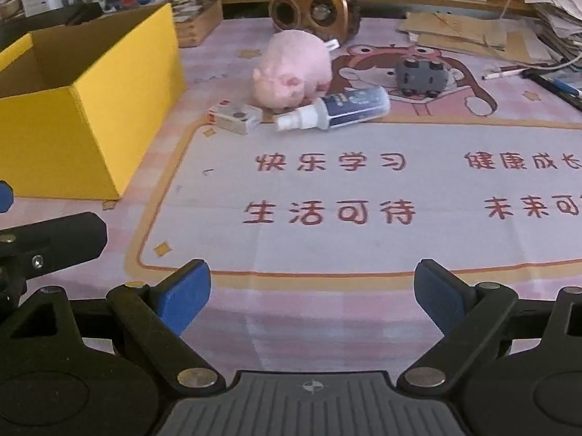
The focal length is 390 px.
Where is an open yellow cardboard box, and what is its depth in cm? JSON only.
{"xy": [40, 135], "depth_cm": 26.8}
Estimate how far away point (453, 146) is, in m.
0.36
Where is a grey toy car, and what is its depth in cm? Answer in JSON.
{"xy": [421, 76], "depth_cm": 42.1}
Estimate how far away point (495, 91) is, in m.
0.45
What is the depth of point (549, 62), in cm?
51.4
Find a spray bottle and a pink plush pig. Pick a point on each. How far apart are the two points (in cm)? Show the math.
Spray bottle: pixel (333, 111), depth: about 36.7 cm
Pink plush pig: pixel (294, 75), depth: about 38.0 cm
Offset across the image: about 5.4 cm
Depth offset = 38.0 - 36.7 = 1.3 cm
Total distance = sqrt(offset across the image^2 + depth offset^2) = sqrt(5.4^2 + 1.3^2) = 5.6 cm
